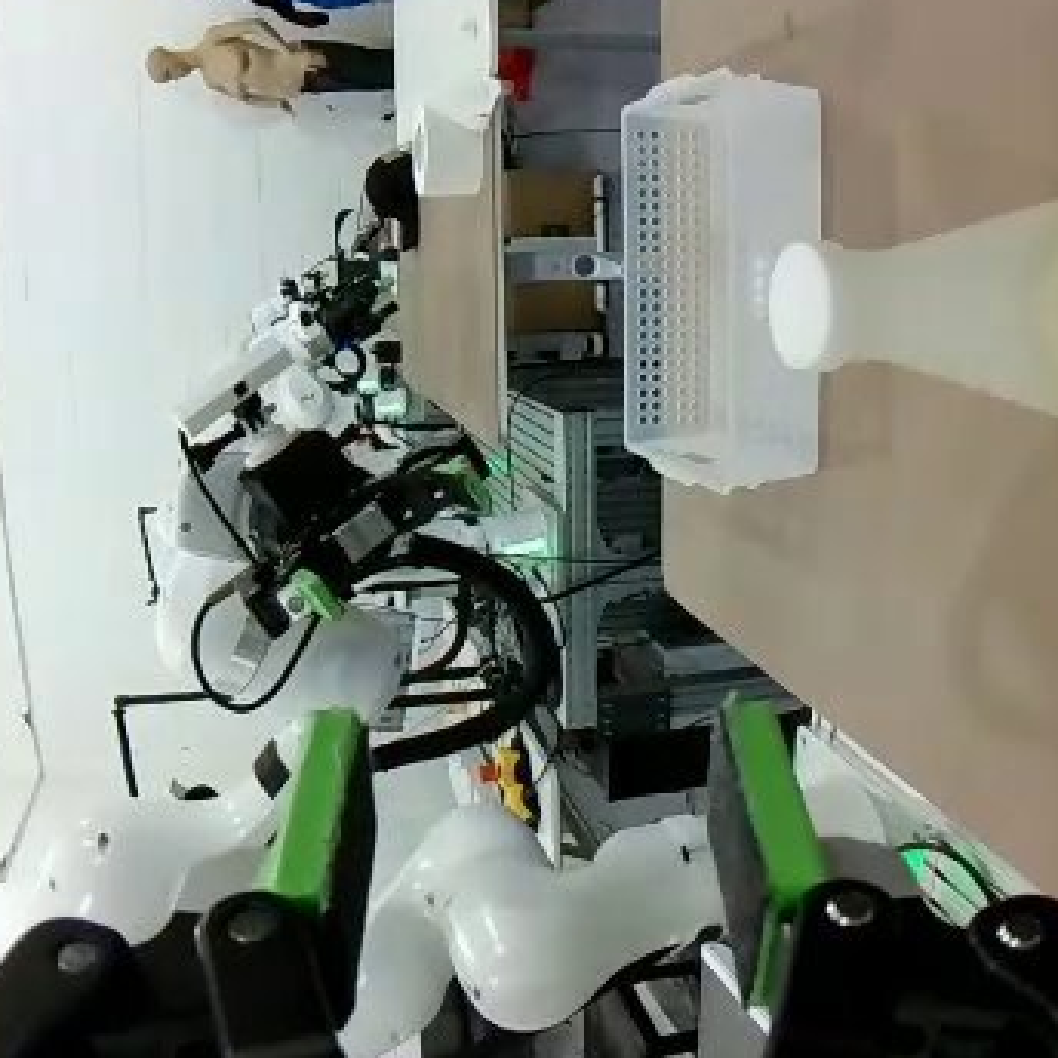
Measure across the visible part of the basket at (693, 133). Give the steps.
Actual size ≈ 28.6 cm
Edges: (721, 72), (721, 490)
Size in the image = 490 − 72 = 418 px
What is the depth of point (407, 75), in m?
2.413
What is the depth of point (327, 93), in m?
4.365
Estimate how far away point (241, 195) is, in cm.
430.9
